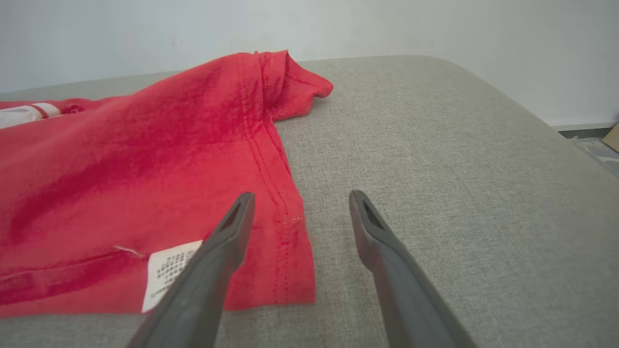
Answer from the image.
[request] In this picture, how far from the camera is the spot at pixel x=101, y=165? A rough figure will do.
[reply] 15 cm.
[request] Determine whether the spot at pixel x=546, y=290 is positioned at a distance of less than 30 cm from the camera. Reply YES or NO.
[reply] YES.
[request] I want to know how far the spot at pixel x=205, y=97 is from the camera. A rough figure will do.
[reply] 18 cm.
[request] Is the spot at pixel x=127, y=179 nearer to the camera than the spot at pixel x=97, y=42, or the other way round?
[reply] The spot at pixel x=127, y=179.
[request] Please determine how far apart the spot at pixel x=205, y=97 and the spot at pixel x=101, y=165 are. A rough figure will do.
[reply] 8 cm.
[request] The spot at pixel x=522, y=316 and the spot at pixel x=477, y=166: which one is nearer to the camera?
[reply] The spot at pixel x=522, y=316.
